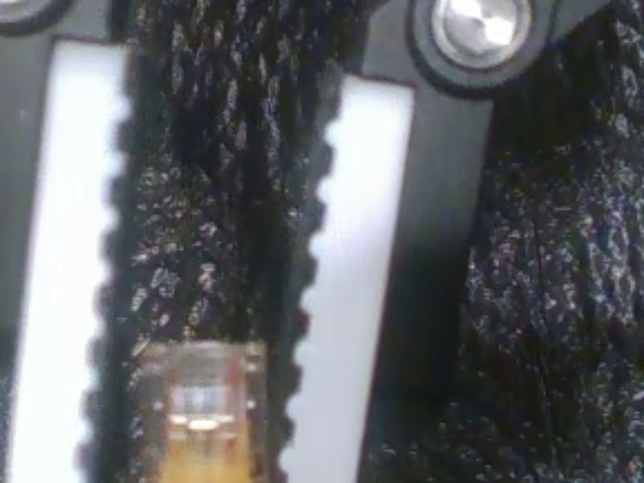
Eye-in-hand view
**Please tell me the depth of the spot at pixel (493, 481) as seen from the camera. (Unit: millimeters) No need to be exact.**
around 363 mm

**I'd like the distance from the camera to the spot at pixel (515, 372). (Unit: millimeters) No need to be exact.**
around 370 mm

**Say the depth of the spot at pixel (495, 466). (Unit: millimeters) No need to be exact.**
around 364 mm

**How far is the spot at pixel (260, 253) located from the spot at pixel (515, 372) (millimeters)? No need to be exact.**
around 78 mm

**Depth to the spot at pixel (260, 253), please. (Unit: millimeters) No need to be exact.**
around 385 mm

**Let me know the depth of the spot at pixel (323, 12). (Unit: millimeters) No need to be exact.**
around 400 mm

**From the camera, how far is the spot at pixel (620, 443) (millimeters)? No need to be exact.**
around 363 mm

